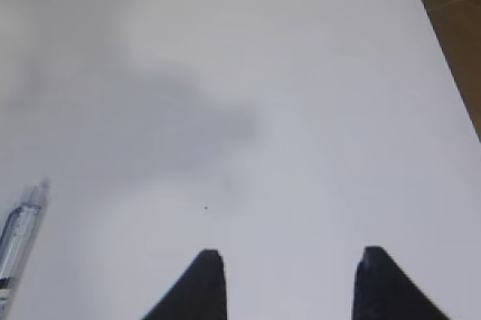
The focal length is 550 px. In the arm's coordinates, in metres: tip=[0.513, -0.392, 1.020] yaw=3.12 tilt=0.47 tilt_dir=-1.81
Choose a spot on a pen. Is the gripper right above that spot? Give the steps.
Pen: pixel (24, 219)
Where the gripper would land: (242, 201)
Offset right in the picture: about -0.128 m
Offset up in the picture: about -0.007 m
Picture right, in the arm's axes = (cos(yaw), sin(yaw)) = (cos(3.12), sin(3.12)) = (-1.000, 0.022)
Picture up, in the arm's axes = (-sin(yaw), cos(yaw)) = (-0.022, -1.000)
Move = offset right * picture right + offset up * picture up = -0.128 * (-1.000, 0.022) + (-0.007) * (-0.022, -1.000) = (0.128, 0.004) m
Target = tip + move = (0.513, -0.392) + (0.128, 0.004) = (0.641, -0.388) m
Length of the move = sqrt(0.128^2 + 0.004^2) = 0.128 m
Lined up (within 0.02 m)? 0.128 >= 0.02, so no
